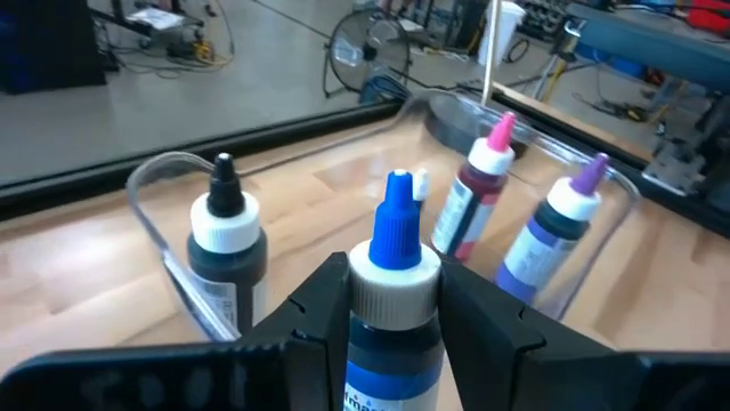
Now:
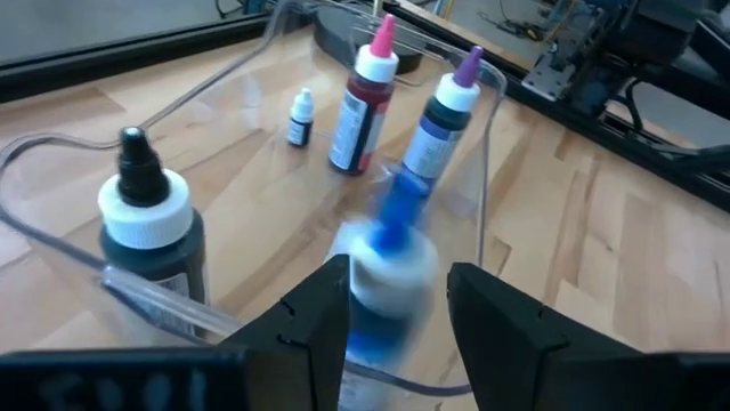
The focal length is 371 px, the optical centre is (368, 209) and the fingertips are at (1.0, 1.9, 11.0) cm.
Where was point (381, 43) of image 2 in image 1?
[499, 139]
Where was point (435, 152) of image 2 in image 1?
[537, 257]
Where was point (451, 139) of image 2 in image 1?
[559, 247]
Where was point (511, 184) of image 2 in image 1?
[638, 293]
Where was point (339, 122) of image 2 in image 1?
[445, 205]
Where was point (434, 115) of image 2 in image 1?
[543, 220]
